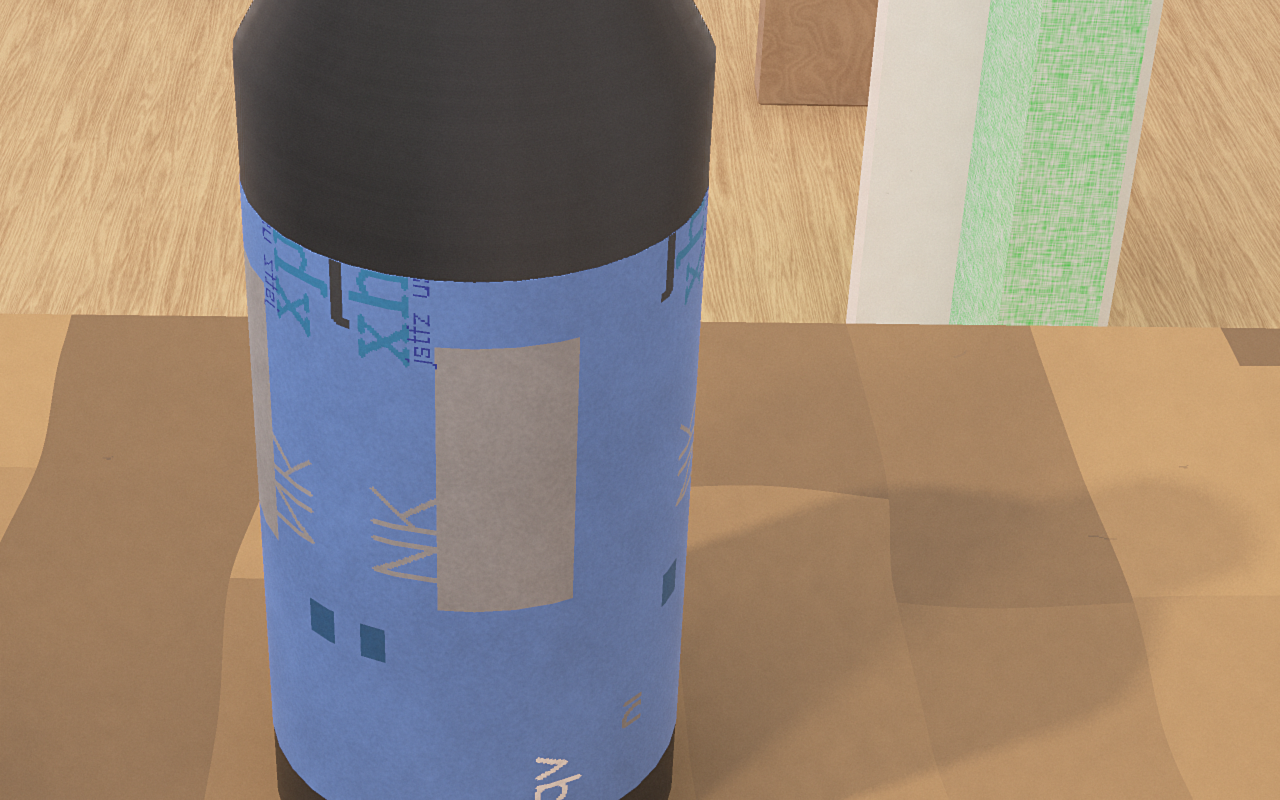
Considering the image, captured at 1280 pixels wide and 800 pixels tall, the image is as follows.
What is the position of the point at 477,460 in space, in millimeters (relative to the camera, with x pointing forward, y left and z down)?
(328, 23, 9)

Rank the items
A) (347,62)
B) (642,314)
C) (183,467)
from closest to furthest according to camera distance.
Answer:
(347,62), (642,314), (183,467)

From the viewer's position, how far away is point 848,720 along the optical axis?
1.372 feet

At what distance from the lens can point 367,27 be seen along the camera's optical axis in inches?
11.92

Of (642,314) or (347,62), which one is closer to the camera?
(347,62)

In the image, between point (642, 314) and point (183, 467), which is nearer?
point (642, 314)

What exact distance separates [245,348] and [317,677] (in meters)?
0.169

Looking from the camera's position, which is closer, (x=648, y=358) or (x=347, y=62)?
(x=347, y=62)

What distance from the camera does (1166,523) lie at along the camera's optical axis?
0.474 meters

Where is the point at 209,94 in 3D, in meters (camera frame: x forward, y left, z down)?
(2.548, 0.473, -0.336)

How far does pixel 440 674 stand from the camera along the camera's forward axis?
0.349m

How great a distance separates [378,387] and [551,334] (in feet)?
0.085

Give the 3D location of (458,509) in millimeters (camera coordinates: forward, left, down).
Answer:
(332, 26, 16)

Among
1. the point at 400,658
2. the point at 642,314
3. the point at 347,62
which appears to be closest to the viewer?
the point at 347,62

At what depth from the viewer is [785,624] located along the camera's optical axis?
44.1 centimetres

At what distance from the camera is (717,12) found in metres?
2.790

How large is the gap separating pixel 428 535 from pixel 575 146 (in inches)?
2.56

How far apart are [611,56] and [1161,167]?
2261mm

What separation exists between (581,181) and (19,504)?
201mm

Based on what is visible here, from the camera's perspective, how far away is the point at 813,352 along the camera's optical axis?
1.721ft

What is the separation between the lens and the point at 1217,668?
0.435 meters

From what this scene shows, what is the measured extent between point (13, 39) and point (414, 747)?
2435 mm

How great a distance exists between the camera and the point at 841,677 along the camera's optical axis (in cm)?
42.8
